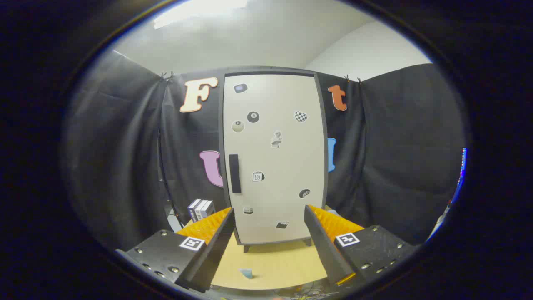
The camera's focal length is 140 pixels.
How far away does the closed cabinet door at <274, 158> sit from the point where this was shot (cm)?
The depth is 44 cm.
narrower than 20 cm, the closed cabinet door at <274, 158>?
No.
